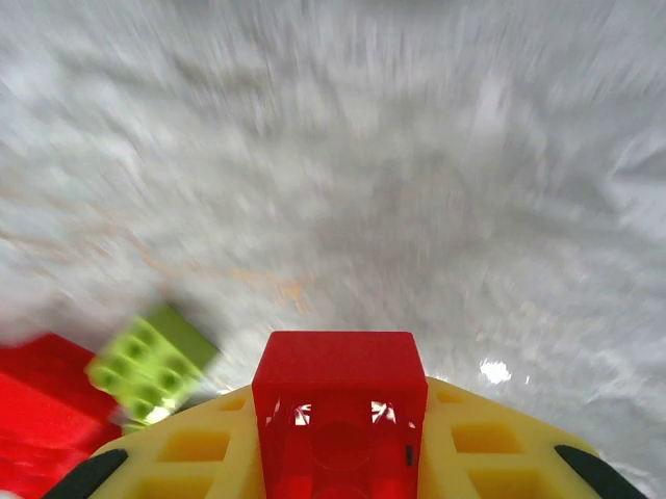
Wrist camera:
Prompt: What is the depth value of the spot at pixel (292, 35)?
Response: 14.4 cm.

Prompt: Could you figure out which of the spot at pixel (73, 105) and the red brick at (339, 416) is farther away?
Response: The spot at pixel (73, 105).

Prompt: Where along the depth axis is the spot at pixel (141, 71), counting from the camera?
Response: 14.9 cm.

